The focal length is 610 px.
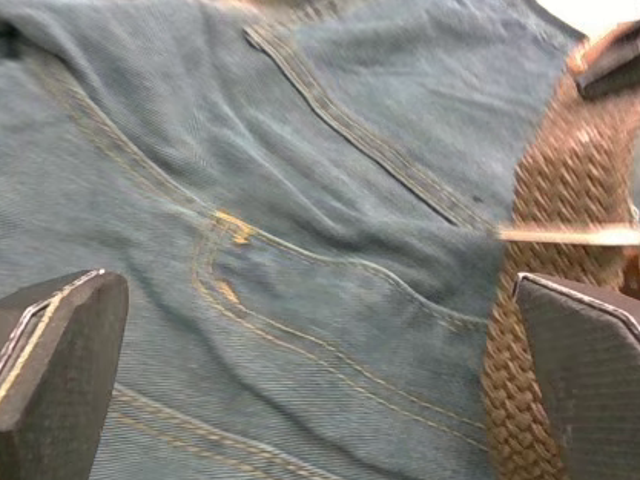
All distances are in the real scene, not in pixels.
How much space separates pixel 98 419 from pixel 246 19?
0.251 metres

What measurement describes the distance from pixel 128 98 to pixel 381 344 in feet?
0.487

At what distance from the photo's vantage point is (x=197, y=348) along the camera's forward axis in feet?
0.660

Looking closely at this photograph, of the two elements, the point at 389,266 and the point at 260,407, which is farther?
the point at 389,266

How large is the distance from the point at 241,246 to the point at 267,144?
0.186ft

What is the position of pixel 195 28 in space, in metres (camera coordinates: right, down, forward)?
(-0.060, -0.101, 0.289)

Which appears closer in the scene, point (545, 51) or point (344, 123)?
point (344, 123)

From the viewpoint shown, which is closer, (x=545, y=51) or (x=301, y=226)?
(x=301, y=226)

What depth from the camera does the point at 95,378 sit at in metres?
0.091

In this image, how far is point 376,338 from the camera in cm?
21.3

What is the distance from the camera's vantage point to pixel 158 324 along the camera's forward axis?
0.204 m

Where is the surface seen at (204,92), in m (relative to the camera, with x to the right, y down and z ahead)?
(-0.052, -0.066, 0.269)

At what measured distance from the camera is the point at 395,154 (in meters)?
0.278

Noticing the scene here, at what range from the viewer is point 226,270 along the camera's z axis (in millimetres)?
221

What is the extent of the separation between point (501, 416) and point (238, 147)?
148mm

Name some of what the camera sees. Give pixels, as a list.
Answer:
- belt [553,468]

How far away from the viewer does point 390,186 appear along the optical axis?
0.265m

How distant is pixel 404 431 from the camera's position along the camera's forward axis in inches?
7.67
